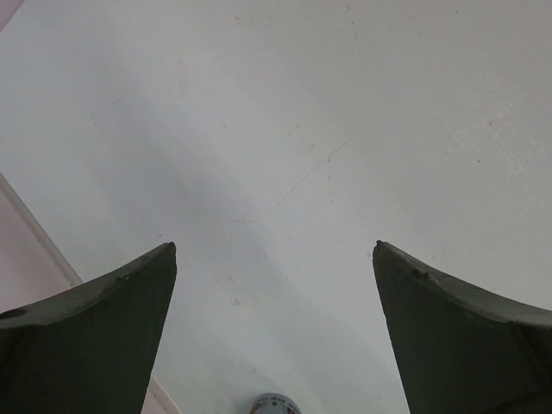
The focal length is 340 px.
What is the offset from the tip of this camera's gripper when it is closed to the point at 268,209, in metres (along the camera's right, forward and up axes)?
(-0.010, 0.244, 0.018)

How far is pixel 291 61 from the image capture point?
363 mm

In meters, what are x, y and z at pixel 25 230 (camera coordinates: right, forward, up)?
(-0.377, 0.496, -0.031)

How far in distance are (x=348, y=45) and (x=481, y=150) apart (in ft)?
0.571

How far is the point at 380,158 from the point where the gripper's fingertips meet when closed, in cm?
24.8

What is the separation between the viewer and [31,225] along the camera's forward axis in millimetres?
480

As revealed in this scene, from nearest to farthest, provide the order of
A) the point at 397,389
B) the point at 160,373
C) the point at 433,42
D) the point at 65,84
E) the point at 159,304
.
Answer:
the point at 159,304 < the point at 433,42 < the point at 397,389 < the point at 65,84 < the point at 160,373

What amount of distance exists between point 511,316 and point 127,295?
0.325 ft

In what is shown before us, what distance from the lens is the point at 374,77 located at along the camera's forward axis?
1.143ft

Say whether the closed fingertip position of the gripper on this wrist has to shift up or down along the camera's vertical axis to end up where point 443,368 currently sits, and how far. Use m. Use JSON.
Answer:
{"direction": "down", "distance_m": 0.024}

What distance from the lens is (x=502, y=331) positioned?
6.4 centimetres

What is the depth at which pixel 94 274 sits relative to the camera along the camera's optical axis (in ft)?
1.502

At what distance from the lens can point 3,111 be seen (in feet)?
1.475

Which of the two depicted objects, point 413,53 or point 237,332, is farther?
point 237,332

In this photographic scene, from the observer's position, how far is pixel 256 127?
38.2 cm

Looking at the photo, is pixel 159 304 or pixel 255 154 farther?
pixel 255 154

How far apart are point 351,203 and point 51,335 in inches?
13.06

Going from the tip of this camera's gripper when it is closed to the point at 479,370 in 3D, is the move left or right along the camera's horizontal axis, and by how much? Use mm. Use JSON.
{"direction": "right", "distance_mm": 45}

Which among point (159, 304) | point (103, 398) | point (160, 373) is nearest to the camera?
point (103, 398)

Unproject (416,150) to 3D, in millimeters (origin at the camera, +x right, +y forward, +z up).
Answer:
(143, 350, 62)

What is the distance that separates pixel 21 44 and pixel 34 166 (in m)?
0.154

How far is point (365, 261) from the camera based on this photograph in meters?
0.379

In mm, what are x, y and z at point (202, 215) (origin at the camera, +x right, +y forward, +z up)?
(-94, 411, -7)

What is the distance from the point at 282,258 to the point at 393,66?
0.240 metres

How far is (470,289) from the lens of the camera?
9.2 cm

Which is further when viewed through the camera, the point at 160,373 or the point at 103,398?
the point at 160,373

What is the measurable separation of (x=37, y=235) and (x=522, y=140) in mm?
624
